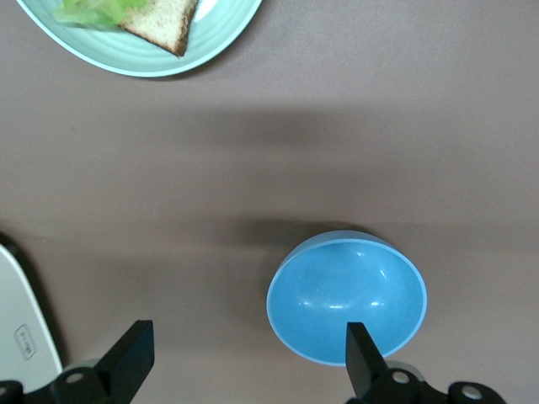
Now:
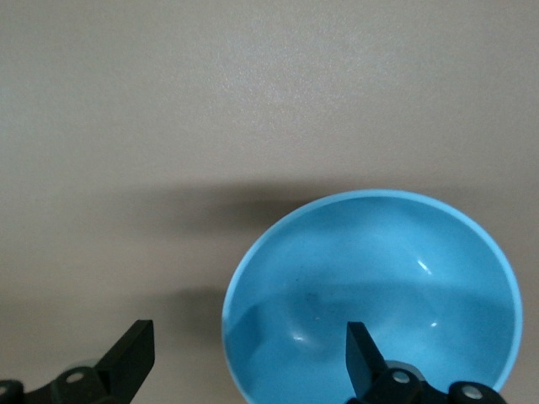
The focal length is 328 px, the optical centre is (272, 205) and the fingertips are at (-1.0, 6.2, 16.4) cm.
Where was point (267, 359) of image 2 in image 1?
[286, 313]
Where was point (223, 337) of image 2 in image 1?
[267, 301]
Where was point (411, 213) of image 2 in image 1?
[380, 249]
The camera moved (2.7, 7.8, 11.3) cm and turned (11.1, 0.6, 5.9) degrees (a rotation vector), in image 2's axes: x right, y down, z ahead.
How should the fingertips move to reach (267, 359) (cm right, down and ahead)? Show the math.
Same point in image 1: (286, 313)
Lens distortion: small
Without the rotation = (286, 313) rotated by (-11.1, -0.6, -5.9) degrees = (299, 387)
Parallax in x = 299 - 267 = 32 px
Pixels from centre = 299 - 272 = 27 px
Depth = (focal length · move right - pixels from centre · move ahead) / parallax = (328 · 2.7 - 27 · 11.3) / 32 = (885.6 - 305.1) / 32 = 580.5 / 32 = 18.1 cm
Right of the camera = (x - centre x) · depth / focal length = (267 - 272) · 18.1 / 328 = -0.3 cm
Down from the camera = (y - centre y) · depth / focal length = (359 - 205) · 18.1 / 328 = 8.5 cm
From the fingertips = (right, down, depth) - fingertips = (-0.3, 8.5, 18.1) - (-1.0, 6.2, 16.4) = (0.7, 2.3, 1.7) cm
Would the fingertips close on that exact spot? no
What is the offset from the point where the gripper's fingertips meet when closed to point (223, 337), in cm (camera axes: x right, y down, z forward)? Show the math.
Same point in image 1: (267, 301)
Lens distortion: small
Without the rotation = (267, 301) rotated by (-11.1, -0.6, -5.9) degrees = (277, 375)
Parallax in x = 277 - 223 = 54 px
Pixels from centre = 277 - 272 = 5 px
Depth = (focal length · move right - pixels from centre · move ahead) / parallax = (328 · 2.7 - 5 · 11.3) / 54 = (885.6 - 56.5) / 54 = 829.1 / 54 = 15.4 cm
Right of the camera = (x - centre x) · depth / focal length = (223 - 272) · 15.4 / 328 = -2.3 cm
Down from the camera = (y - centre y) · depth / focal length = (337 - 205) · 15.4 / 328 = 6.2 cm
From the fingertips = (right, down, depth) - fingertips = (-2.3, 6.2, 15.4) - (-1.0, 6.2, 16.4) = (-1.3, 0.0, -1.0) cm
Would the fingertips close on that exact spot? yes
